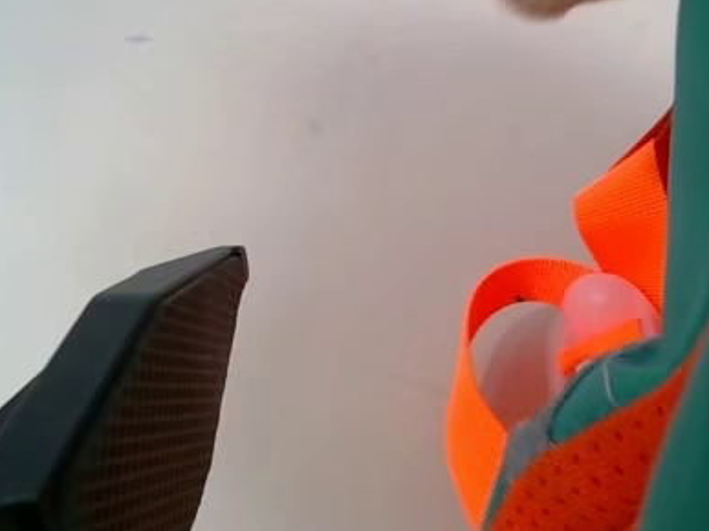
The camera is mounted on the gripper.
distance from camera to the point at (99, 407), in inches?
2.7 inches
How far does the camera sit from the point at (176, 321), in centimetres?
8.1 centimetres
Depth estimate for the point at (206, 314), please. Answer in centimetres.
9.1 centimetres
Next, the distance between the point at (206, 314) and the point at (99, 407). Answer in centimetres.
2.5 centimetres
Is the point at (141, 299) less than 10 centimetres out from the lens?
Yes
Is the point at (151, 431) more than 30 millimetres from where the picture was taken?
Yes
